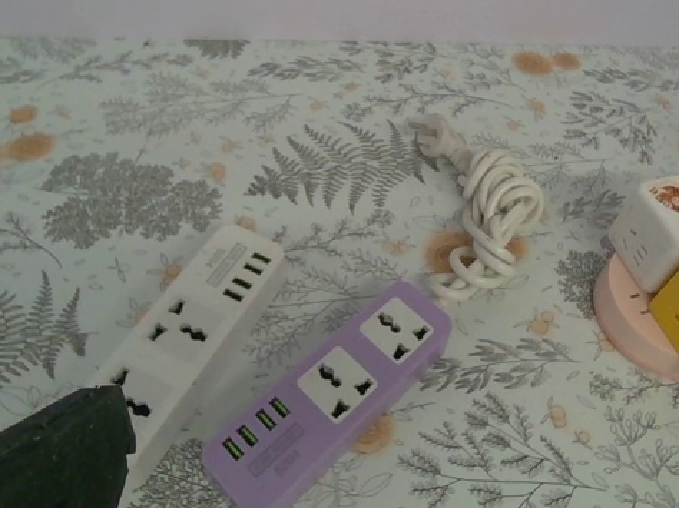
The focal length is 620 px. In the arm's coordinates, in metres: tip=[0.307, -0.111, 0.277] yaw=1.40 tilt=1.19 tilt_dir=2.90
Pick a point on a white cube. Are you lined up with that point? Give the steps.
White cube: at (676, 219)
Where the gripper would land if lowered straight down: below the image
Gap right in the image: about 0.196 m
Gap up in the image: about 0.212 m
Image right, in the arm's axes = (cos(yaw), sin(yaw)) = (cos(1.40), sin(1.40)) = (0.170, 0.985)
Image up, in the arm's axes = (-sin(yaw), cos(yaw)) = (-0.985, 0.170)
Move = gap right * image right + gap up * image up = 0.196 * (0.170, 0.985) + 0.212 * (-0.985, 0.170) = (-0.175, 0.229) m
Target = tip + move = (0.307, -0.111) + (-0.175, 0.229) = (0.132, 0.118) m
Length of the move = sqrt((-0.175)^2 + 0.229^2) = 0.288 m
Lined up (within 0.02 m)? 0.288 >= 0.02, so no
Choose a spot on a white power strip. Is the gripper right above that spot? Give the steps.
White power strip: at (201, 316)
Where the gripper would land if lowered straight down: below the image
Gap right in the image: about -0.088 m
Gap up in the image: about 0.152 m
Image right, in the arm's axes = (cos(yaw), sin(yaw)) = (cos(1.40), sin(1.40)) = (0.170, 0.985)
Image up, in the arm's axes = (-sin(yaw), cos(yaw)) = (-0.985, 0.170)
Move = gap right * image right + gap up * image up = -0.088 * (0.170, 0.985) + 0.152 * (-0.985, 0.170) = (-0.165, -0.061) m
Target = tip + move = (0.307, -0.111) + (-0.165, -0.061) = (0.142, -0.172) m
Length of the move = sqrt((-0.165)^2 + (-0.061)^2) = 0.176 m
Lined up (within 0.02 m)? 0.176 >= 0.02, so no
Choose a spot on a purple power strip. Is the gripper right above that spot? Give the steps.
Purple power strip: at (297, 430)
Where the gripper would land if lowered straight down: below the image
Gap right in the image: about -0.025 m
Gap up in the image: about 0.090 m
Image right, in the arm's axes = (cos(yaw), sin(yaw)) = (cos(1.40), sin(1.40)) = (0.170, 0.985)
Image up, in the arm's axes = (-sin(yaw), cos(yaw)) = (-0.985, 0.170)
Move = gap right * image right + gap up * image up = -0.025 * (0.170, 0.985) + 0.090 * (-0.985, 0.170) = (-0.093, -0.009) m
Target = tip + move = (0.307, -0.111) + (-0.093, -0.009) = (0.214, -0.120) m
Length of the move = sqrt((-0.093)^2 + (-0.009)^2) = 0.093 m
Lined up (within 0.02 m)? 0.093 >= 0.02, so no
